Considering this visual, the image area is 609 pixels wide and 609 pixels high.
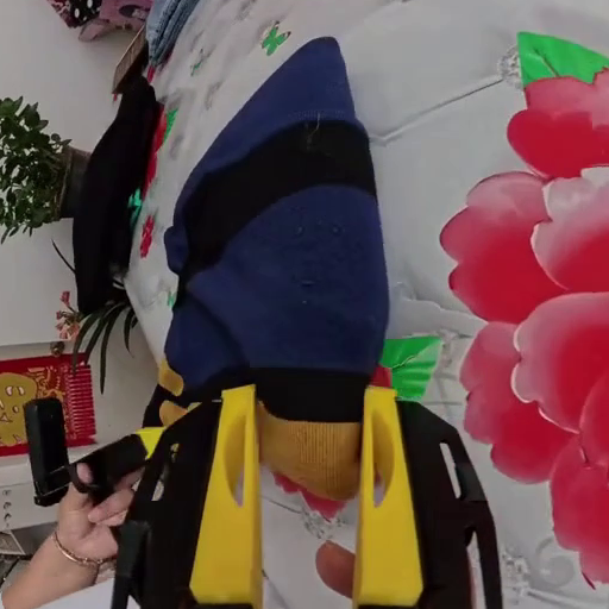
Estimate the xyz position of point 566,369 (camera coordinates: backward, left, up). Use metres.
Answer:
(-0.105, -0.101, -0.018)

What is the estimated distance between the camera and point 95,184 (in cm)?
65.1

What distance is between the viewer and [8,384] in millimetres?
1451

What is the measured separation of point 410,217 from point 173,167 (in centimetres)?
46.5

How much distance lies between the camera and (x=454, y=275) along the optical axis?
149 millimetres

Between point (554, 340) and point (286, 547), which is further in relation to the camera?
point (286, 547)

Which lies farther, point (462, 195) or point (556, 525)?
point (462, 195)

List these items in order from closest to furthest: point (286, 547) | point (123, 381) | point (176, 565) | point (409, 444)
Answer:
point (176, 565)
point (409, 444)
point (286, 547)
point (123, 381)

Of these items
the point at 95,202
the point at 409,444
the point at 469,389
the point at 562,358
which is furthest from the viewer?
the point at 95,202

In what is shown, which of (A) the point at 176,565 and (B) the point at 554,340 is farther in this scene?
(B) the point at 554,340

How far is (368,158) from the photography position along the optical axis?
0.576 ft

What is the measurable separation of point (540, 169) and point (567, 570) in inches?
6.57

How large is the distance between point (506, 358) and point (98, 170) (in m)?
0.815

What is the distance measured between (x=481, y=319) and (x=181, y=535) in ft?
0.456

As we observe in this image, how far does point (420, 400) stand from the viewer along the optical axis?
0.154 m

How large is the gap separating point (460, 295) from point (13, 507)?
8.394 feet

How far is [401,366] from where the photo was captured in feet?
0.545

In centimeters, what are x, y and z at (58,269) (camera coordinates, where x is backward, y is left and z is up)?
(-122.7, 104.0, 21.4)

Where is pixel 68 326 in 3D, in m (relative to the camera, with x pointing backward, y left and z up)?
(-1.256, 1.031, -0.038)

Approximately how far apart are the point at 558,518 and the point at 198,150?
50.8 centimetres

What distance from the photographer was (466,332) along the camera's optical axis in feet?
0.462

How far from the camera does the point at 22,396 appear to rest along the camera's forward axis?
1.515 meters

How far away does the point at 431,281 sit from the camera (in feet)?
0.518
